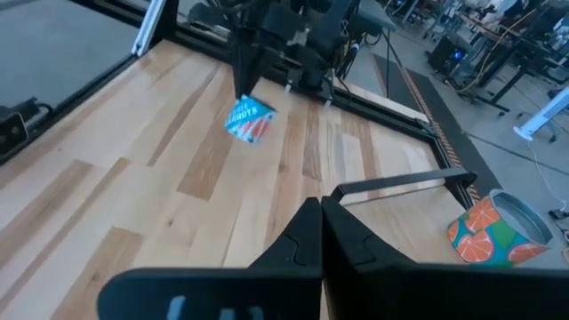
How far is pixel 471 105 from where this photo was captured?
187.26 inches

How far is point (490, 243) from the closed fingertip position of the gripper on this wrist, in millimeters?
239

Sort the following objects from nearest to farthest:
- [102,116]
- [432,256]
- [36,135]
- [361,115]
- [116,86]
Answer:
[432,256], [36,135], [102,116], [116,86], [361,115]

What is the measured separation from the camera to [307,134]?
0.611 meters

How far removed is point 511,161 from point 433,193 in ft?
13.936

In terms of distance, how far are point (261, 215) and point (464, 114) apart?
4.782m

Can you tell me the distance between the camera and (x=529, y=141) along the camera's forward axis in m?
4.446

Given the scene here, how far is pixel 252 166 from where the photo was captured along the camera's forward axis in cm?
48.3

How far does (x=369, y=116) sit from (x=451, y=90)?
16.701 feet

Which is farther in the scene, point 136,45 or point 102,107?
point 136,45

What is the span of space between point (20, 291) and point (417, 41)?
6838 mm

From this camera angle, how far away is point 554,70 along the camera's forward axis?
4475 mm

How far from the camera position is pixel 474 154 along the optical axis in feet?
11.046

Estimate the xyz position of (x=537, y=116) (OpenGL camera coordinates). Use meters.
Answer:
(3.969, 0.725, -4.528)

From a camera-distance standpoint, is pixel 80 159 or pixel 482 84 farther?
pixel 482 84

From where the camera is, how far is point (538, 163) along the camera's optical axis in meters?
3.920

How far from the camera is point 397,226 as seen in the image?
27.7 centimetres

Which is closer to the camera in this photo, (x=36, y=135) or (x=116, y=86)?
(x=36, y=135)

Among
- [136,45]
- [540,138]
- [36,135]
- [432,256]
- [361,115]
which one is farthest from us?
[540,138]

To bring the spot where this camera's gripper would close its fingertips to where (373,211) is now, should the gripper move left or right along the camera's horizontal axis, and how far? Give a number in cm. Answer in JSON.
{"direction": "right", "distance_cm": 7.4}

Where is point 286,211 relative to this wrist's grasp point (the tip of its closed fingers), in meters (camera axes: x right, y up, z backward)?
(-0.011, -0.055, -0.330)

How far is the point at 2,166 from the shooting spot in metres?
0.330

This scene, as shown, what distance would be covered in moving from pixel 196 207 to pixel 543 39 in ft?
19.956

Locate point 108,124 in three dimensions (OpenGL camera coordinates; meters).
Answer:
(-0.270, 0.057, -0.434)

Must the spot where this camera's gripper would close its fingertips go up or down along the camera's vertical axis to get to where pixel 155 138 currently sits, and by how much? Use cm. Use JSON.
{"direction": "up", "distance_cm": 5.7}

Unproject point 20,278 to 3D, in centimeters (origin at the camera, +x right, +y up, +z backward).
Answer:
(-24.6, -10.7, -26.3)

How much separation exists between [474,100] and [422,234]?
5792 millimetres
